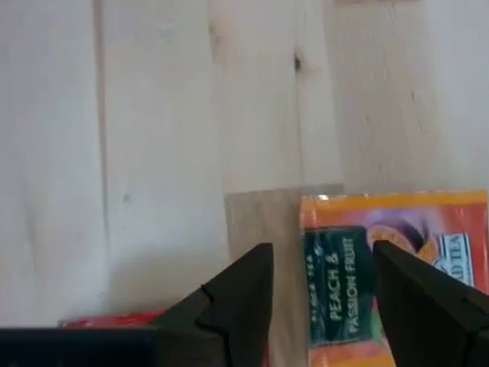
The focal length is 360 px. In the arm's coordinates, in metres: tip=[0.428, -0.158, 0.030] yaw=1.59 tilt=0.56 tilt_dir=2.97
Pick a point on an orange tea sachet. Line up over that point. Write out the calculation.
Orange tea sachet: pixel (340, 285)
Where the gripper would land: (311, 262)
Gap right in the picture: about 0.011 m
Gap up in the picture: about -0.008 m
Picture right, in the arm's axes = (cos(yaw), sin(yaw)) = (cos(1.59), sin(1.59)) = (-0.019, 1.000)
Picture up, in the arm's axes = (-sin(yaw), cos(yaw)) = (-1.000, -0.019)
Move = gap right * picture right + gap up * picture up = 0.011 * (-0.019, 1.000) + (-0.008) * (-1.000, -0.019) = (0.008, 0.011) m
Target = tip + move = (0.428, -0.158) + (0.008, 0.011) = (0.436, -0.147) m
Length of the move = sqrt(0.008^2 + 0.011^2) = 0.014 m
Lined up already (within 0.02 m)? 0.014 < 0.02, so yes
